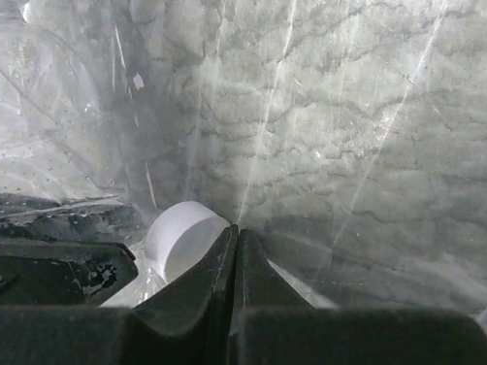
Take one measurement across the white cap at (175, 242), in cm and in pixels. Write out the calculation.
Real span ≈ 2.8 cm
Opposite edges: (155, 268), (204, 207)
Apparent span = √((204 - 155)² + (268 - 207)²) = 78 px
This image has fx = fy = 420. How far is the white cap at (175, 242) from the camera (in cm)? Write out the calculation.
Depth = focal length × real span / apparent span = 420 × 2.8 / 78 = 15.1 cm
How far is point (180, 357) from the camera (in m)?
0.05
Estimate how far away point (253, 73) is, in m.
0.12
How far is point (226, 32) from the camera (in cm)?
12.2
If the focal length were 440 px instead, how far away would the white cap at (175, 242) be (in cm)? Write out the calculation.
Depth = focal length × real span / apparent span = 440 × 2.8 / 78 = 15.8 cm
